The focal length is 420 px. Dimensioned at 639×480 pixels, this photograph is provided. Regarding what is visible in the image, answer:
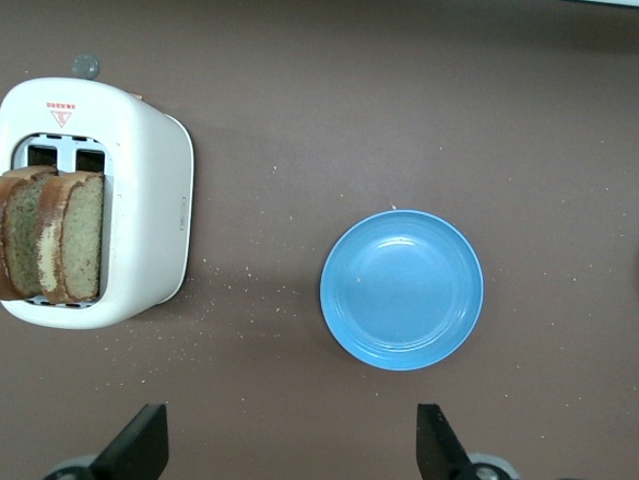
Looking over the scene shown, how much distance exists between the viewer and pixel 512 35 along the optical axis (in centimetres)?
51.8

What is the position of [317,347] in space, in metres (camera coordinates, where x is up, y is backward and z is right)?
(-0.138, -0.542, -0.003)

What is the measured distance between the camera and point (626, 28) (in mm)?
519

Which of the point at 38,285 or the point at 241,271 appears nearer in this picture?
the point at 38,285

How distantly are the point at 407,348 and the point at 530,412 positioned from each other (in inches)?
7.59

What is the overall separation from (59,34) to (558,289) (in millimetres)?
694

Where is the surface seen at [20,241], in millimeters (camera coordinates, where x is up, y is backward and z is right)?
(-1, -327, -232)

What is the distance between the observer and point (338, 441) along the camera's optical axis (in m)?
0.55

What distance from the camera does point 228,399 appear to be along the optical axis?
546mm

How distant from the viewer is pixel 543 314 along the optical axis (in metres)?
0.54

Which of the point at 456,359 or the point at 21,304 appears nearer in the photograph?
the point at 21,304

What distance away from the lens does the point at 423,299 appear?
53.0cm

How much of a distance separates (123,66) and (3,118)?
190 millimetres

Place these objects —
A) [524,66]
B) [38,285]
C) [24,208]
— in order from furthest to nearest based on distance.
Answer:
[524,66] > [38,285] > [24,208]

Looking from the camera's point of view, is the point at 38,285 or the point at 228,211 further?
the point at 228,211

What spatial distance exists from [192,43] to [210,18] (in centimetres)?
3.6

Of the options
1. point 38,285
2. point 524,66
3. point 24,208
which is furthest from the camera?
point 524,66

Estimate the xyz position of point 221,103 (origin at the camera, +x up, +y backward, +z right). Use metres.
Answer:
(0.166, -0.520, -0.120)

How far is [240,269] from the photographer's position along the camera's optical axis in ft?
1.75

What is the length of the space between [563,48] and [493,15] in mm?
95

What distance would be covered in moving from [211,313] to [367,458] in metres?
0.28

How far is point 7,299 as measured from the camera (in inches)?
12.98

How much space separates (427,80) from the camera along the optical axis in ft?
1.71
